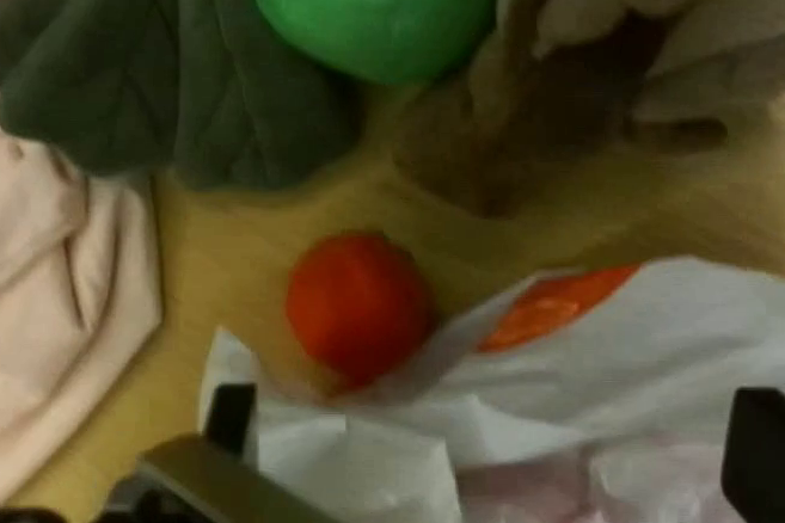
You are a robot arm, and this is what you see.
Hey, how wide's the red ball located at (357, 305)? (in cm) 4.5 cm
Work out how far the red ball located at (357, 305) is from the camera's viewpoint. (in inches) 10.6 in
